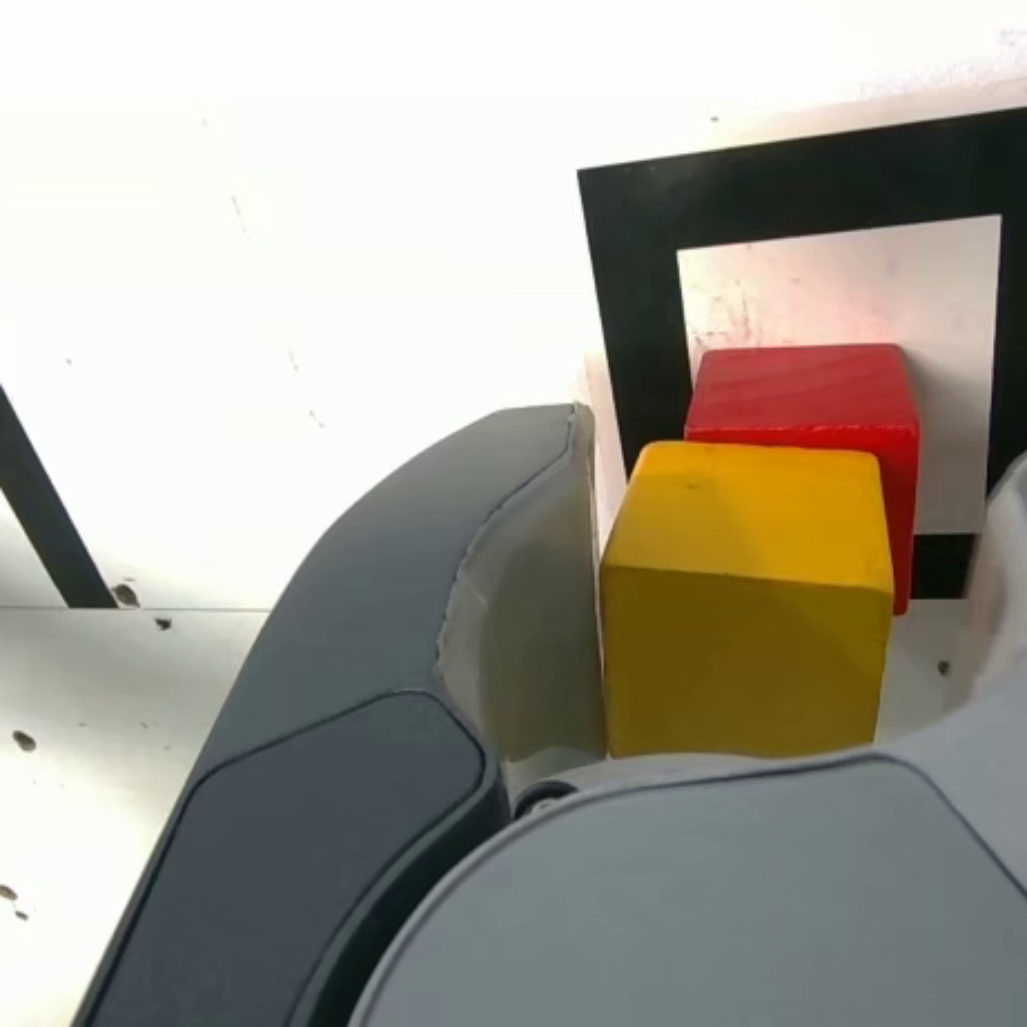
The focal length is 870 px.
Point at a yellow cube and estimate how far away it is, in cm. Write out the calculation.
Pixel: (747, 569)
Endpoints: (602, 598), (891, 602)
Size in pixels = √((891 - 602)² + (602 - 598)²) = 289 px
True size ≈ 4.0 cm
Distance from the camera = focal length · true size / size in pixels = 870 · 4.0 / 289 = 12.0 cm
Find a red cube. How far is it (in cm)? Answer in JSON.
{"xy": [840, 397], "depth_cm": 15.7}
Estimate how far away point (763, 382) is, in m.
0.17
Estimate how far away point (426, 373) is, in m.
0.20
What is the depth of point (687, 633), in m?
0.12
